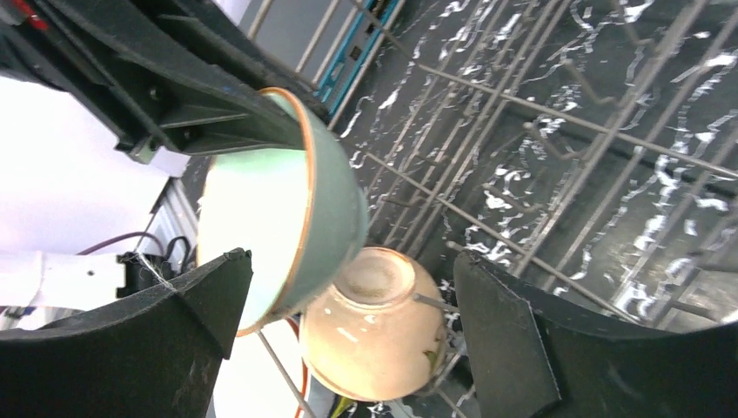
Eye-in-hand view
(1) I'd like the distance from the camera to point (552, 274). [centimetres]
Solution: 31.1 centimetres
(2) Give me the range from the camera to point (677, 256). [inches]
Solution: 10.4 inches
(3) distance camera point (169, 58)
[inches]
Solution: 6.2 inches
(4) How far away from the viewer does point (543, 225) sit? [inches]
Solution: 12.8 inches
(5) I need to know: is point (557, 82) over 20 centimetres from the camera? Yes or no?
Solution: yes
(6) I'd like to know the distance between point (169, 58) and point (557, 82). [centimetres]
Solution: 32.2 centimetres
